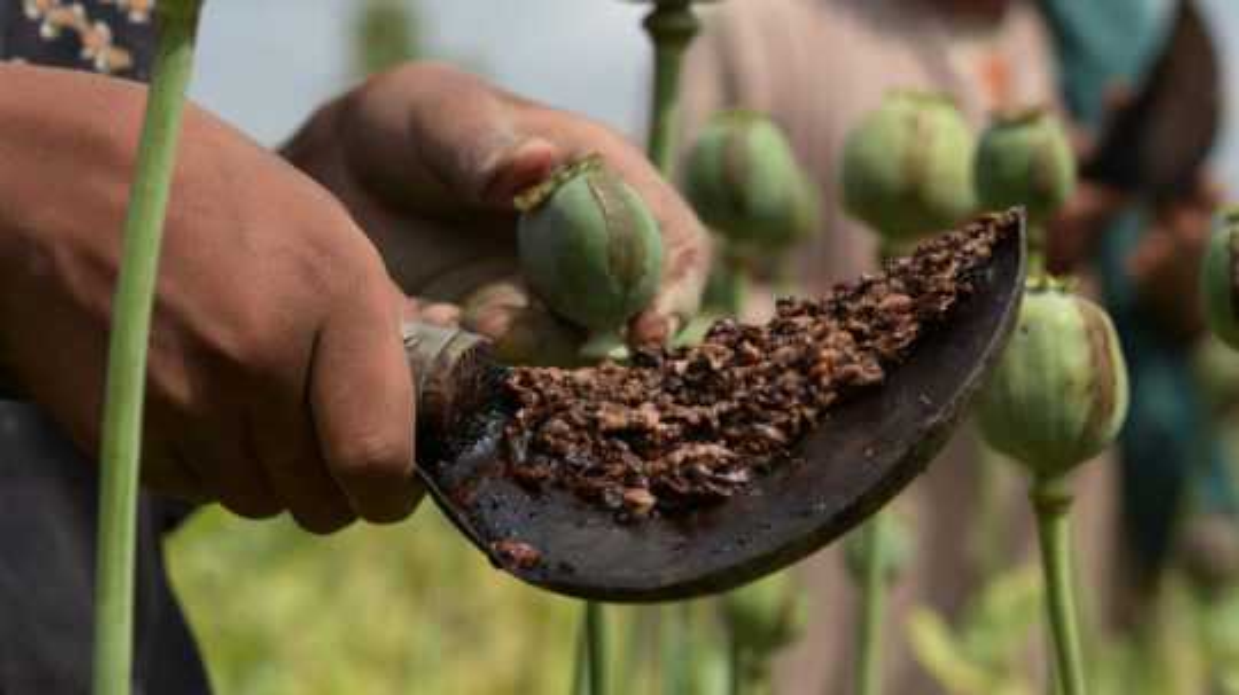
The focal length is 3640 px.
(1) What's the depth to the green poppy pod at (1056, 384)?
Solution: 91.1cm
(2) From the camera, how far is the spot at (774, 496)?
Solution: 79.9cm
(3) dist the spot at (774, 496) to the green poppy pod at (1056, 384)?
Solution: 13.7cm
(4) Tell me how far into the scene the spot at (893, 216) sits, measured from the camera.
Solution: 115.4cm
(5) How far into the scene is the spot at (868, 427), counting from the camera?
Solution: 80.6cm
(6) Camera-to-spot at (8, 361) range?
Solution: 82.6cm
